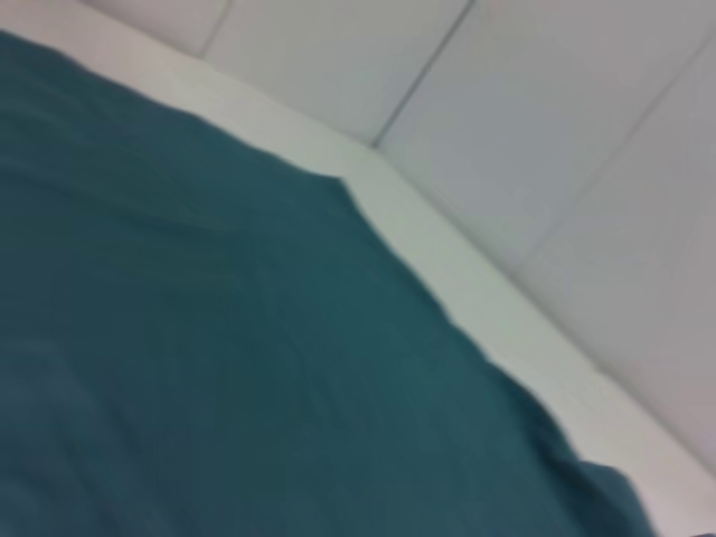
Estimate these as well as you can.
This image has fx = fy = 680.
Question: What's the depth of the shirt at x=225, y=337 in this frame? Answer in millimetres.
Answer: 386 millimetres.

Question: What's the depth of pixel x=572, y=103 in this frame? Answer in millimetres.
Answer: 1006 millimetres.

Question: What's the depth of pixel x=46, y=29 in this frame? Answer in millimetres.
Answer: 659 millimetres.

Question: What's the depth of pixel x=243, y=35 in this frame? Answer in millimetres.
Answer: 993 millimetres.

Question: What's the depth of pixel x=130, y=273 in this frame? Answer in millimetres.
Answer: 381 millimetres.

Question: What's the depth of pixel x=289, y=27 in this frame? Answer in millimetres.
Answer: 1022 millimetres.

